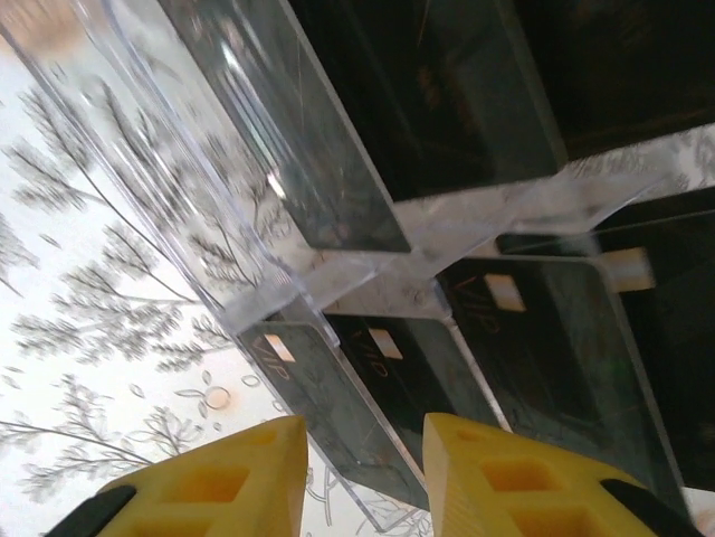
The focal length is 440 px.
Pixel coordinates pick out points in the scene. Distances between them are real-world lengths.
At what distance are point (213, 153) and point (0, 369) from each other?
0.10m

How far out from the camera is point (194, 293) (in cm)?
15.4

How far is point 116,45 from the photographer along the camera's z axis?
132 mm

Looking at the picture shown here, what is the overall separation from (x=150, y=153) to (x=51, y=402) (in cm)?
9.0

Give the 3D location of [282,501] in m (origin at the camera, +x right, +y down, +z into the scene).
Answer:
(-0.012, 0.037, 0.068)

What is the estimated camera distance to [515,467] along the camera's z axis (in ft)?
0.23

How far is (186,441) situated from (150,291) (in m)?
0.06

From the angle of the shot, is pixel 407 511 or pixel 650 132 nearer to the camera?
pixel 650 132

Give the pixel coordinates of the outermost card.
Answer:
[341, 408]

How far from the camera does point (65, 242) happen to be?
13.8cm

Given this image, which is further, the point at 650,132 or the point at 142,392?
the point at 142,392

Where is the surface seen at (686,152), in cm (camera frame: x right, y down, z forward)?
(16.2, -5.7, 21.5)

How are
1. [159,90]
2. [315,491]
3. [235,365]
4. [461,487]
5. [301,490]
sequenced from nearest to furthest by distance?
1. [461,487]
2. [301,490]
3. [159,90]
4. [235,365]
5. [315,491]

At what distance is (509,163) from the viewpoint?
0.269 ft

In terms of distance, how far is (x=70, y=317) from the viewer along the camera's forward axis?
0.14 metres

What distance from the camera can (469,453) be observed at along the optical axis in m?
0.07

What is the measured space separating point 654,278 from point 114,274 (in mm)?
154

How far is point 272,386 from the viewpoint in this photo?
0.559 ft

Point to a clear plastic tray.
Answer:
(168,168)
